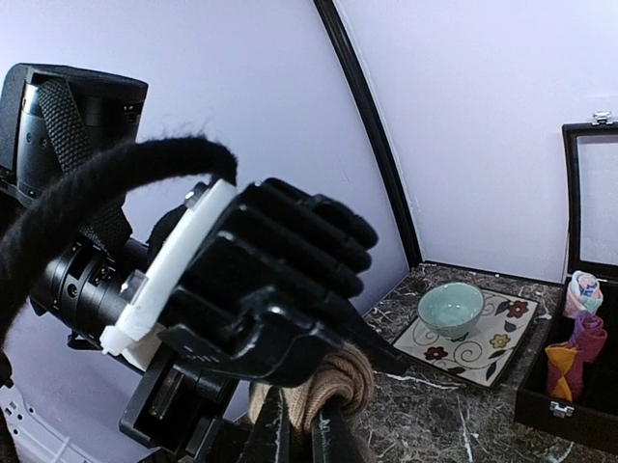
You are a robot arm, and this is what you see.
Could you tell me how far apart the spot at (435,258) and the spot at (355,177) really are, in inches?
about 11.6 inches

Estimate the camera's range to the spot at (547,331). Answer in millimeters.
about 354 millimeters

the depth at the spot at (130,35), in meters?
about 0.434 meters

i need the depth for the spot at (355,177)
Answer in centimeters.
about 72.0 centimeters

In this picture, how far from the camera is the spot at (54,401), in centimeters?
about 40.5 centimeters

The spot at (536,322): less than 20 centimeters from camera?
no

